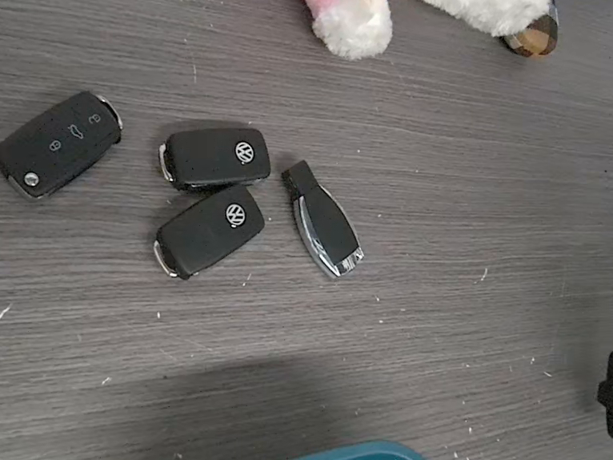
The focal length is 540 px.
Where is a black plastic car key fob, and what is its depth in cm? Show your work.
Position in the image: (211, 158)
Endpoints: (211, 128), (217, 187)
Span in the image = √((217 - 211)² + (187 - 128)²) = 59 px
True span ≈ 3.5 cm
Distance = focal length × true span / span in the image = 540 × 3.5 / 59 = 32.0 cm
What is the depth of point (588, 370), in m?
0.449
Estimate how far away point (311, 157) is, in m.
0.377
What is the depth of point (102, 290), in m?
0.291
